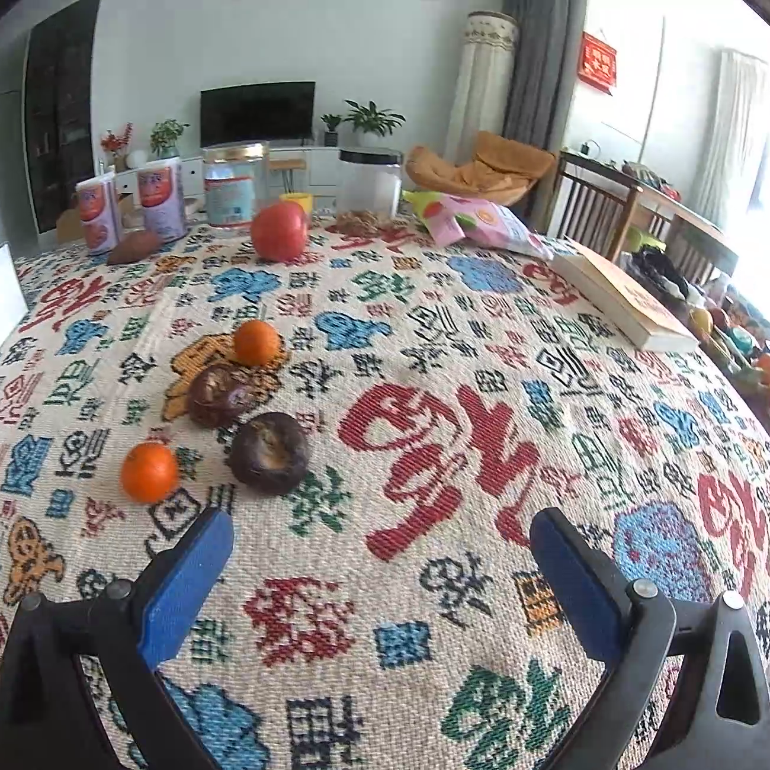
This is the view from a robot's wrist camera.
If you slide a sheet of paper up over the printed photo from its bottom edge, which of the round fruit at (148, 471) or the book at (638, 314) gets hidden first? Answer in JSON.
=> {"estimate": "the round fruit"}
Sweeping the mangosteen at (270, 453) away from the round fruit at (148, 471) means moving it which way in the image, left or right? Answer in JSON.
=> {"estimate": "right"}
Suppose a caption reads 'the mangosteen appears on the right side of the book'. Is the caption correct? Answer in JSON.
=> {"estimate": "no"}
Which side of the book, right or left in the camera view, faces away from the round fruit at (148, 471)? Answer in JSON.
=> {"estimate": "right"}
